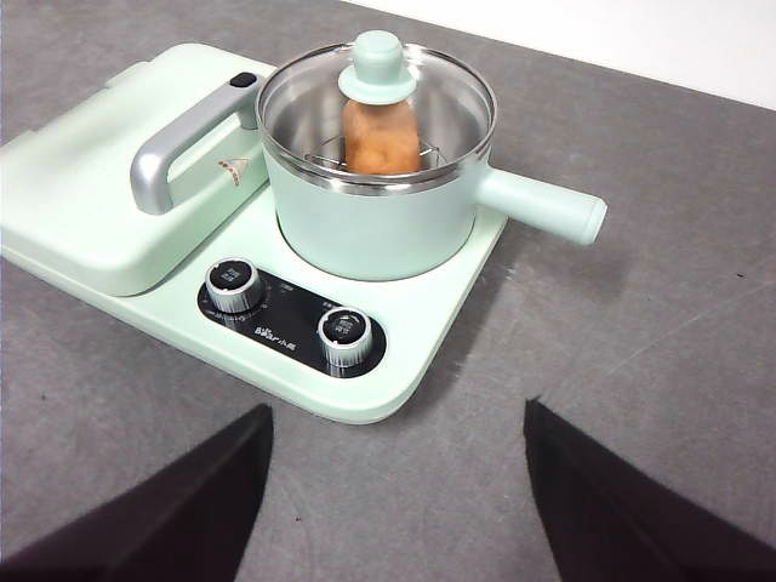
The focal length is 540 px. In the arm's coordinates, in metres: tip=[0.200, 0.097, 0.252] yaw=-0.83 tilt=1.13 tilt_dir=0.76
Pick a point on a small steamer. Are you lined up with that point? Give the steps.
Small steamer: at (370, 218)
Spot straight below the gripper: below the picture
Offset right in the picture ≈ -0.021 m
Offset up in the picture ≈ 0.201 m
Picture right, in the arm's axes = (cos(yaw), sin(yaw)) = (cos(-0.83), sin(-0.83)) = (0.675, -0.738)
Picture up, in the arm's axes = (-sin(yaw), cos(yaw)) = (0.738, 0.675)
Move = offset right × picture right + offset up × picture up = -0.021 × (0.675, -0.738) + 0.201 × (0.738, 0.675) = (0.134, 0.151) m
Goal = tip + move = (0.200, 0.097) + (0.134, 0.151) = (0.334, 0.248) m
Length of the move = √(0.134² + 0.151²) = 0.202 m
Lined up (within 0.02 m)? 0.202 ≥ 0.02, so no
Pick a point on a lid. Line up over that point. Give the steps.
Lid: at (377, 75)
Spot straight below the gripper: below the picture
Offset right in the picture ≈ -0.015 m
Offset up in the picture ≈ 0.258 m
Picture right, in the arm's axes = (cos(yaw), sin(yaw)) = (cos(-0.83), sin(-0.83)) = (0.675, -0.738)
Picture up, in the arm's axes = (-sin(yaw), cos(yaw)) = (0.738, 0.675)
Move = offset right × picture right + offset up × picture up = -0.015 × (0.675, -0.738) + 0.258 × (0.738, 0.675) = (0.180, 0.185) m
Goal = tip + move = (0.200, 0.097) + (0.180, 0.185) = (0.380, 0.282) m
Length of the move = √(0.180² + 0.185²) = 0.258 m
Lined up already (within 0.02 m)? 0.258 ≥ 0.02, so no
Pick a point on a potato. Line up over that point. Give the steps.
Potato: at (382, 138)
Spot straight below the gripper: below the picture
Offset right in the picture ≈ -0.013 m
Offset up in the picture ≈ 0.251 m
Picture right, in the arm's axes = (cos(yaw), sin(yaw)) = (cos(-0.83), sin(-0.83)) = (0.675, -0.738)
Picture up, in the arm's axes = (-sin(yaw), cos(yaw)) = (0.738, 0.675)
Move = offset right × picture right + offset up × picture up = -0.013 × (0.675, -0.738) + 0.251 × (0.738, 0.675) = (0.176, 0.179) m
Goal = tip + move = (0.200, 0.097) + (0.176, 0.179) = (0.376, 0.276) m
Length of the move = √(0.176² + 0.179²) = 0.251 m
Lined up already (within 0.02 m)? 0.251 ≥ 0.02, so no
